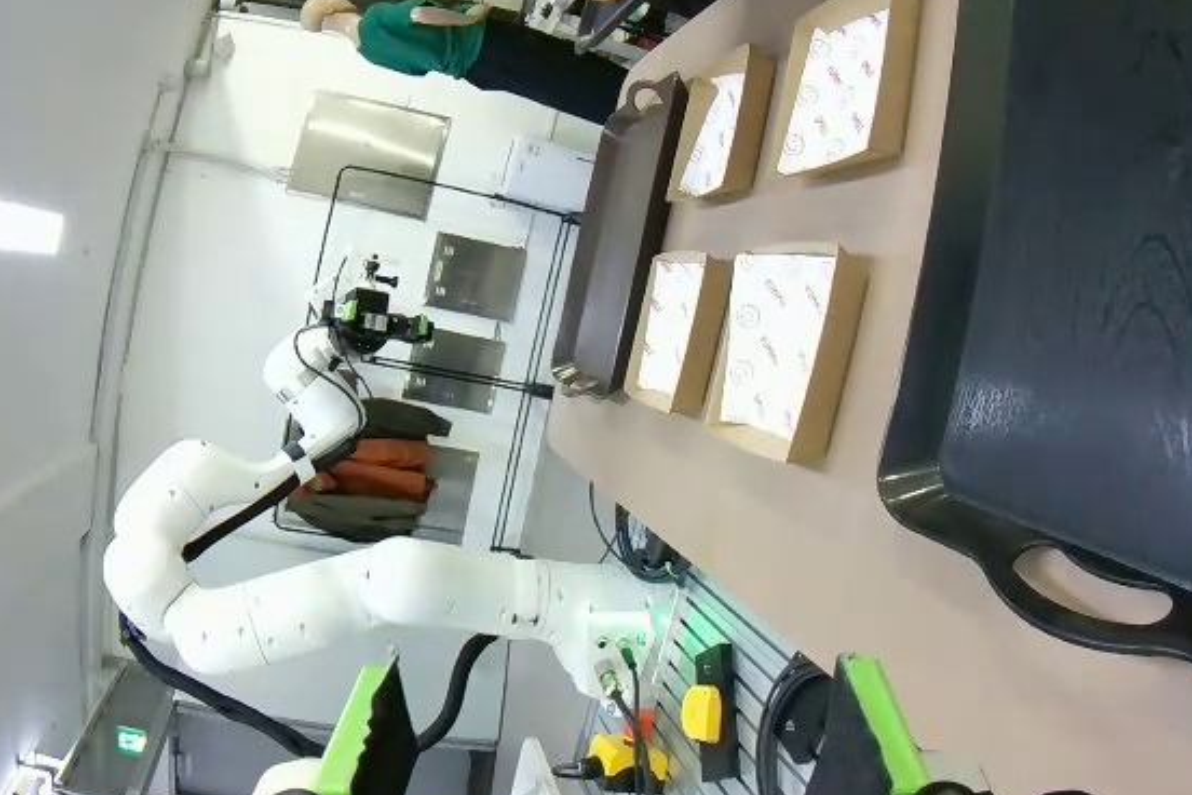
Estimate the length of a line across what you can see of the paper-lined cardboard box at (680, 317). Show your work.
Physical size ~ 14.7 cm
Edge pixels: (660, 408), (696, 252)
Apparent size = sqrt((696 - 660)**2 + (408 - 252)**2) = 160 px
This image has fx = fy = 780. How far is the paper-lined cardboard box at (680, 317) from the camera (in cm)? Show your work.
Distance = focal length * physical size / apparent size = 780 * 14.7 / 160 = 71.7 cm
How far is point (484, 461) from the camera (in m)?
4.482
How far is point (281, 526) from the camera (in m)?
4.248
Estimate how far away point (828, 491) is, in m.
0.493
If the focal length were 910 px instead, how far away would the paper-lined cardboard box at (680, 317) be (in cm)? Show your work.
Distance = focal length * physical size / apparent size = 910 * 14.7 / 160 = 83.6 cm
